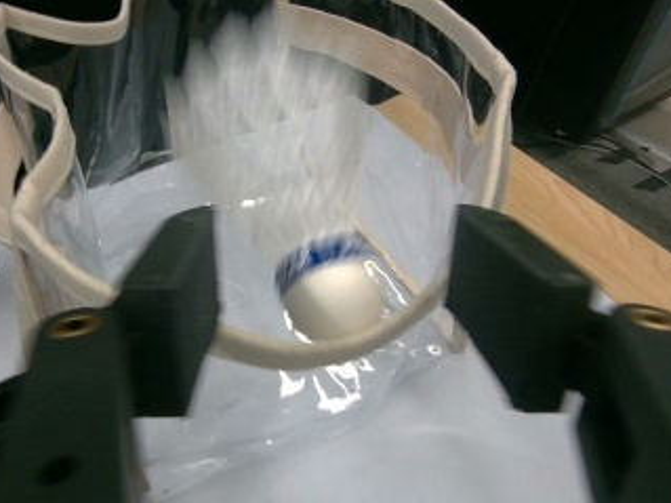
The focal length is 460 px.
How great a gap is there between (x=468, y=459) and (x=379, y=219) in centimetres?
20.4

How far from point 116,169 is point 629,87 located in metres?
1.582

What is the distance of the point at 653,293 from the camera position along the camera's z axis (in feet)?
1.265

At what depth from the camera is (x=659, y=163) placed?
1.571m

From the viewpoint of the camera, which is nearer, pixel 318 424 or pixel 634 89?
pixel 318 424

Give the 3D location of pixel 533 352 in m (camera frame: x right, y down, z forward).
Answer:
(0.035, 0.018, 0.084)

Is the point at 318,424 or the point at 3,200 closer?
the point at 3,200

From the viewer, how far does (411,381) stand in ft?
1.023

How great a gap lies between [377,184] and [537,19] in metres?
1.179

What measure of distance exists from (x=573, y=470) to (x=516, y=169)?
28.9 centimetres

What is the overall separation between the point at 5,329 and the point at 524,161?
49.4cm

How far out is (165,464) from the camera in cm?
27.3

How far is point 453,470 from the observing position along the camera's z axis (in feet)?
0.909

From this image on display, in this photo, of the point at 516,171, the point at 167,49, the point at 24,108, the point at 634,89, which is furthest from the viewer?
the point at 634,89

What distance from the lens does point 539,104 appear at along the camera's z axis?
5.045 feet

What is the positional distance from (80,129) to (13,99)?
0.299 feet

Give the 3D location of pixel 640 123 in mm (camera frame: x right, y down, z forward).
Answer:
(1078, -456, 1694)

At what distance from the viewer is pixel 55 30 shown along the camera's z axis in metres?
0.236

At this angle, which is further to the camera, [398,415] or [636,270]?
[636,270]

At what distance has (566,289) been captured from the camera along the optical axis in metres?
0.078

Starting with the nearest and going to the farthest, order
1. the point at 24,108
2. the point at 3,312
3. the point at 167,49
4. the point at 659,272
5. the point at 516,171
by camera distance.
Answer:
the point at 24,108, the point at 167,49, the point at 3,312, the point at 659,272, the point at 516,171

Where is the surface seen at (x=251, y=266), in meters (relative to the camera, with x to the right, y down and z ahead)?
(-0.069, 0.012, 0.371)

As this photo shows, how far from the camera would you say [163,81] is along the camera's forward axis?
318 millimetres
